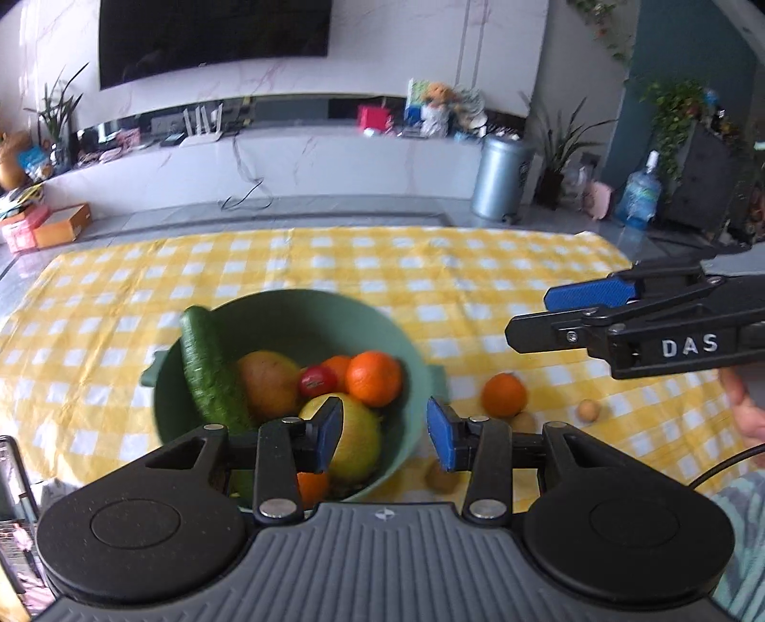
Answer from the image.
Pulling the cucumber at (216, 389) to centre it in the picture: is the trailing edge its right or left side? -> Left.
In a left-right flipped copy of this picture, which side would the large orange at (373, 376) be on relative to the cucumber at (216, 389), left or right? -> Left.
